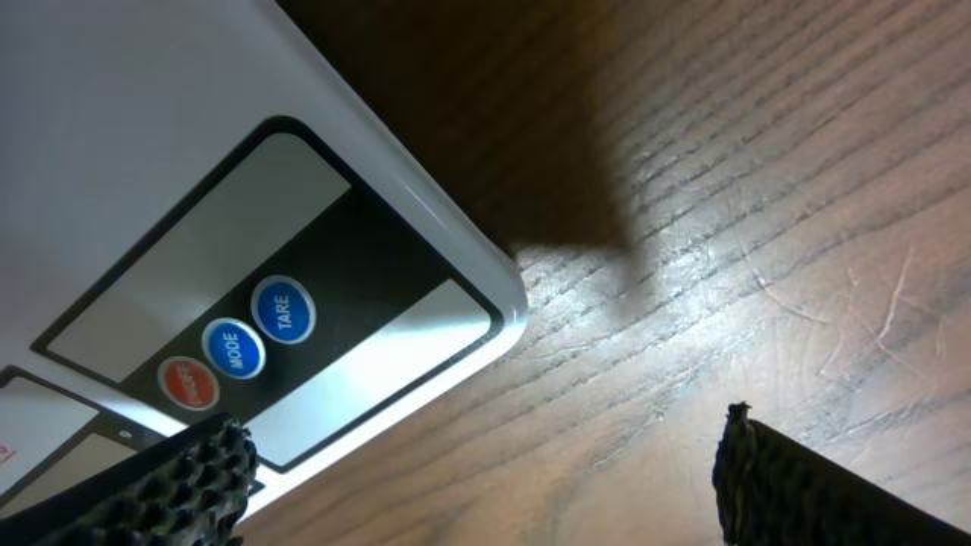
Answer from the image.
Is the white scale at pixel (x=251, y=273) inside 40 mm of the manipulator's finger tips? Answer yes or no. no
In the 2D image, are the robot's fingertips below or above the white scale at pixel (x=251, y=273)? below
